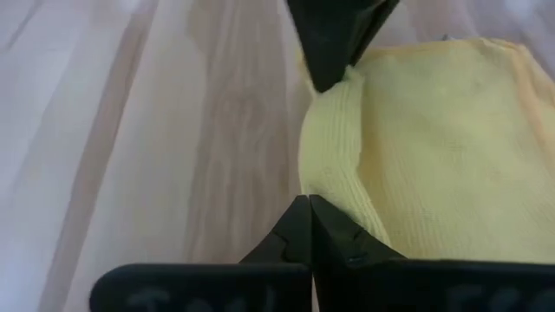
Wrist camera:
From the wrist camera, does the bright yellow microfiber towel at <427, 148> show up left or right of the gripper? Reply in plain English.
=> Aligning the TCP with the bright yellow microfiber towel at <427, 148> requires a shift to the right.
